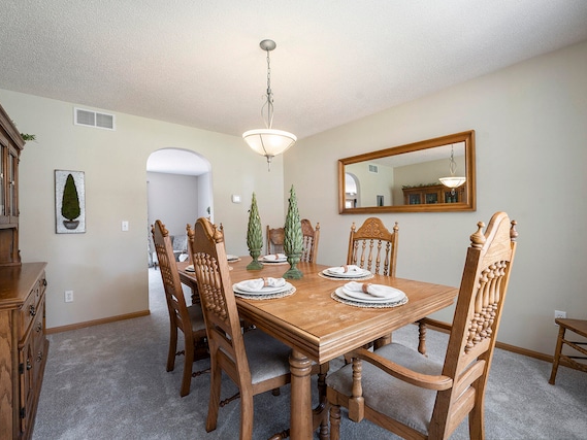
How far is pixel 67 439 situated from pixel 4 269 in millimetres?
1387

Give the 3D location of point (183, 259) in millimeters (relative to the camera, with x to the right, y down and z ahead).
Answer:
(-2327, 825, 6029)

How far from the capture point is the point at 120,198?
11.0ft

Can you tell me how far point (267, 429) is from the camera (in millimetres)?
1544

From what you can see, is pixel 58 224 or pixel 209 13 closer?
pixel 209 13

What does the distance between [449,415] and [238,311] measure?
2.99 feet

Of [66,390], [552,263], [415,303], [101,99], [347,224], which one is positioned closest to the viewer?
[415,303]

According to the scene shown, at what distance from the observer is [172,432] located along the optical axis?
5.00 feet

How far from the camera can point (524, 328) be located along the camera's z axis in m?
2.40

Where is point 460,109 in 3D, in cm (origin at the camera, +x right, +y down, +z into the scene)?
(158, -104, 273)

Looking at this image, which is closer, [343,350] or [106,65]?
[343,350]

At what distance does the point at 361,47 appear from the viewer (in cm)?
214

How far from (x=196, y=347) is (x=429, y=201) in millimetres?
2560

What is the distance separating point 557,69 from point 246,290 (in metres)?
2.82

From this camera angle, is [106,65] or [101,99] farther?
[101,99]

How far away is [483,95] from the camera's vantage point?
2585 mm

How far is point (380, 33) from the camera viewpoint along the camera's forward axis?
1980 mm

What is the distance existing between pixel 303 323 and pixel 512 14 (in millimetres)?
2263

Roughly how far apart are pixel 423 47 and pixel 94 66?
259 centimetres

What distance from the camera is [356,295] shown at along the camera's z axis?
1293 millimetres

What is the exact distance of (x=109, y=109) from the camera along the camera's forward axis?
3244mm

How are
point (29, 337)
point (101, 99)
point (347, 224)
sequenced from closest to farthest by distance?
point (29, 337) → point (101, 99) → point (347, 224)

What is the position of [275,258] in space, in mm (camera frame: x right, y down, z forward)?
(-154, 333, 2503)
